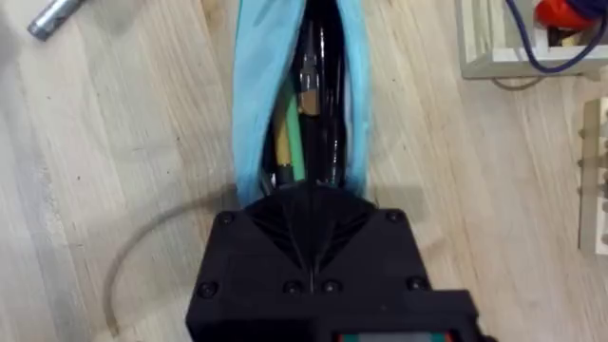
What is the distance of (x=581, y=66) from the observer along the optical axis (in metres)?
0.272

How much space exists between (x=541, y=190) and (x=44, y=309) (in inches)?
15.40

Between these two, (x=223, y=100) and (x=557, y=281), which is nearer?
(x=223, y=100)

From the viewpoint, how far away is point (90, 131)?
253 millimetres

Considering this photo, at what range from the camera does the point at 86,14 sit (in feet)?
0.839

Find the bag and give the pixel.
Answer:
(299, 95)

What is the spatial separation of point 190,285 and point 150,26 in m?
0.196

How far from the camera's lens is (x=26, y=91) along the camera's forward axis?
0.249m

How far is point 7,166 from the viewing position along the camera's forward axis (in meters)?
0.246

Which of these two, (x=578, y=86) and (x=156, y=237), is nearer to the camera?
(x=156, y=237)

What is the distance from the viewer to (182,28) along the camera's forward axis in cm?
26.3

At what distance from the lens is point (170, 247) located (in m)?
0.256

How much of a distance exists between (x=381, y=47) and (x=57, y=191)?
266 mm

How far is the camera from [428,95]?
0.281 meters

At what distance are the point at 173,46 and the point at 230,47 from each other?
0.138 feet

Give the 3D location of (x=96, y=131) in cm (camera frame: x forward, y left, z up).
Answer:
(25.3, 15.5, 2.5)

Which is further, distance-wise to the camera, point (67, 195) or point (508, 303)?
point (508, 303)

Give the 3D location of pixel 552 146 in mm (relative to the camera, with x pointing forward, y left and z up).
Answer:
(290, -204, 16)
